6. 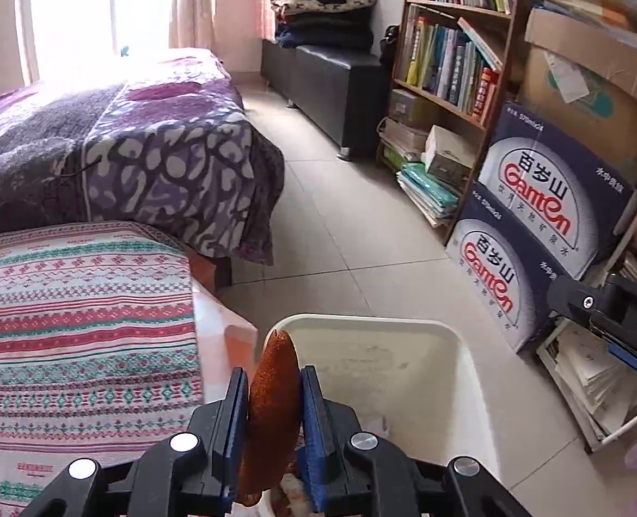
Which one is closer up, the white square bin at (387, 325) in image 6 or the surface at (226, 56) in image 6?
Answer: Closer: the white square bin at (387, 325) in image 6
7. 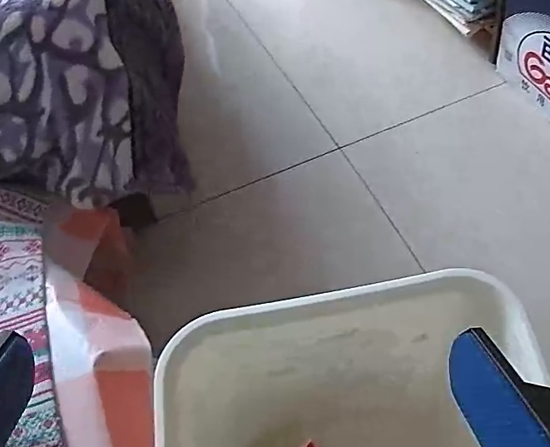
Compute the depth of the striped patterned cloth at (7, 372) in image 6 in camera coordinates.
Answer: It's roughly 0.217 metres from the lens.
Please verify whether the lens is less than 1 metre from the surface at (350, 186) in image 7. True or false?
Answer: true
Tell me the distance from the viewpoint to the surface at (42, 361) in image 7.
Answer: That's 0.301 metres.
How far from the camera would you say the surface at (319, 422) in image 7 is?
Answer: 0.456 metres.
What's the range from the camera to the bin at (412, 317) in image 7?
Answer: I'd say 0.331 metres.
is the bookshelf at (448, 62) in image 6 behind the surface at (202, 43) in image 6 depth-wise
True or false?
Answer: false
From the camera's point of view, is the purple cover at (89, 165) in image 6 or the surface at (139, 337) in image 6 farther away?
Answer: That would be the purple cover at (89, 165) in image 6.
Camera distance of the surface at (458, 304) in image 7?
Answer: It's roughly 0.317 metres from the lens.
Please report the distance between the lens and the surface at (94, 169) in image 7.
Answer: It's 0.467 metres away.
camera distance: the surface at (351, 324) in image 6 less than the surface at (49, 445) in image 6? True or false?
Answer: false
